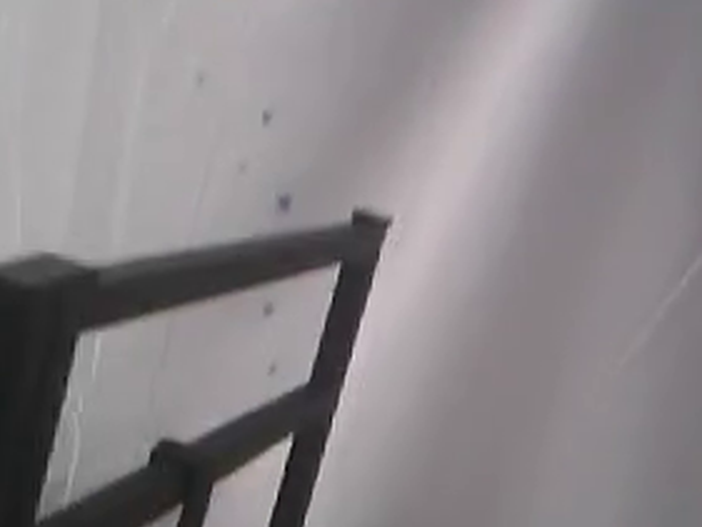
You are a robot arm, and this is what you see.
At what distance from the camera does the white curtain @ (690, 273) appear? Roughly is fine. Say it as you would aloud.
Sixty-four centimetres.
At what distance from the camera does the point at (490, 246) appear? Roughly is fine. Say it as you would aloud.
Sixty-six centimetres.
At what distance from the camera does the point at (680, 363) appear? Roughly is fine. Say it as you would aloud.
Sixty-four centimetres.
